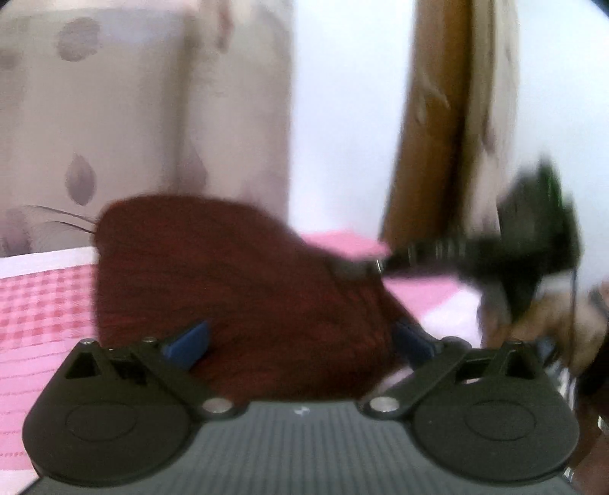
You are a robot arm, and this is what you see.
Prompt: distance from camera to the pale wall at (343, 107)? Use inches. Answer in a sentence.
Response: From the lens, the pale wall at (343, 107) is about 23.3 inches away.

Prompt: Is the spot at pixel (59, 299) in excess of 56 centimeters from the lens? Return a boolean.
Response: False

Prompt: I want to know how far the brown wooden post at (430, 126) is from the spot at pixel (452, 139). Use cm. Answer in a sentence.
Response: The actual distance between the brown wooden post at (430, 126) and the spot at pixel (452, 139) is close to 19.5 centimeters.

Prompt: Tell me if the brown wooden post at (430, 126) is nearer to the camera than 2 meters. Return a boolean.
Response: True

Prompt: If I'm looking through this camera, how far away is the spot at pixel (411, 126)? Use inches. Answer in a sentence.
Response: Relative to the camera, the spot at pixel (411, 126) sits at a depth of 30.4 inches.

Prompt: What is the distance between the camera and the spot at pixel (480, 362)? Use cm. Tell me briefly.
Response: The depth of the spot at pixel (480, 362) is 7.6 centimeters.

